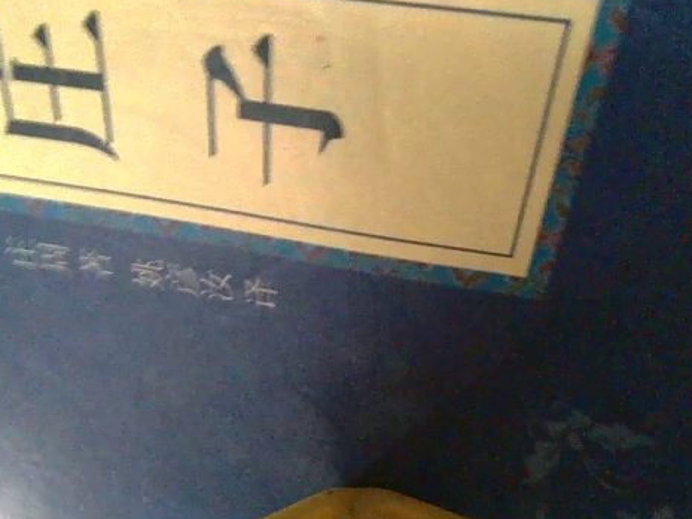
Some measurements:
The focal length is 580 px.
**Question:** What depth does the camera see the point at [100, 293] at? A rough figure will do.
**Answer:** 8 cm

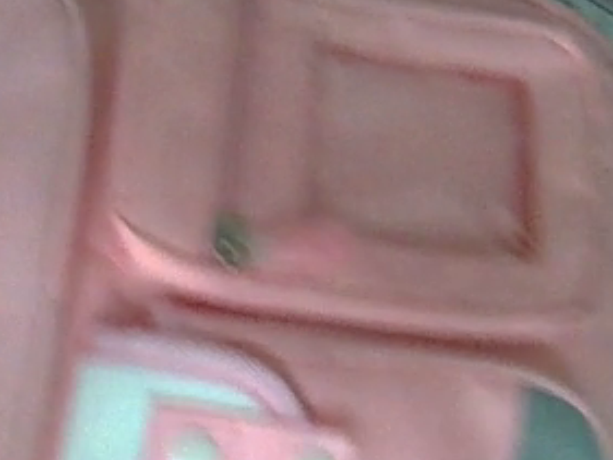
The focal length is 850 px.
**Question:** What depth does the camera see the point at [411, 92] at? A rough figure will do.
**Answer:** 29 cm

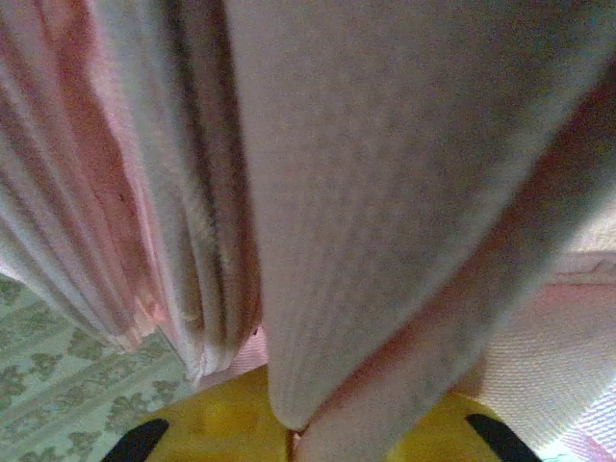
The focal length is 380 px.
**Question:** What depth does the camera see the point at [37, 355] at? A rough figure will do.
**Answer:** 61 cm

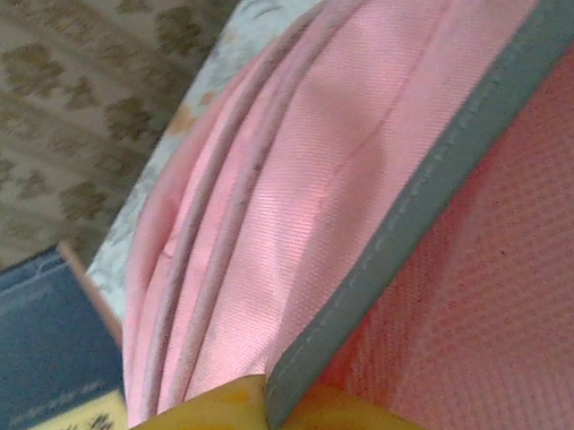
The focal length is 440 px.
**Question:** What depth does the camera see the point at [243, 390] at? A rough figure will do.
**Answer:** 8 cm

